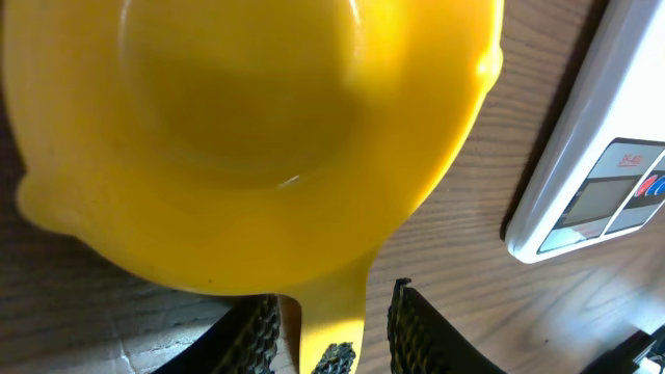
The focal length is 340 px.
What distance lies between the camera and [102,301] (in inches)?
2.82

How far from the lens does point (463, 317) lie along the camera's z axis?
17.0 centimetres

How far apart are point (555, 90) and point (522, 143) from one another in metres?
0.024

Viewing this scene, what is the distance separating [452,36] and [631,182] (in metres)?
0.151

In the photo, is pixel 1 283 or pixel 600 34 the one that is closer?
pixel 1 283

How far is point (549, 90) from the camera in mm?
128

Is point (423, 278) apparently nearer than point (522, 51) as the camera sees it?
No

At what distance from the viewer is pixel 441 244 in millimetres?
131

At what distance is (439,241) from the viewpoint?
129 millimetres

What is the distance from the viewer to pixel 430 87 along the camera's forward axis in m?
0.074

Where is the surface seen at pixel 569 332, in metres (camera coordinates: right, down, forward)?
(0.210, 0.131, 0.299)

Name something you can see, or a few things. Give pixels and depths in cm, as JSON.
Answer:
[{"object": "scoop", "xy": [250, 136], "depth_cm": 7.3}]

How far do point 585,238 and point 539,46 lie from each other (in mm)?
108

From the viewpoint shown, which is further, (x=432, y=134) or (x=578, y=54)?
(x=578, y=54)

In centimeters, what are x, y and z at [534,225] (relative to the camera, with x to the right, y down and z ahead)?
(8.1, 1.6, 13.7)

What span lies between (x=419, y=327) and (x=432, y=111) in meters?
0.047

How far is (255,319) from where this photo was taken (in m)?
0.076

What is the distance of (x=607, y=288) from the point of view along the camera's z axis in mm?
305
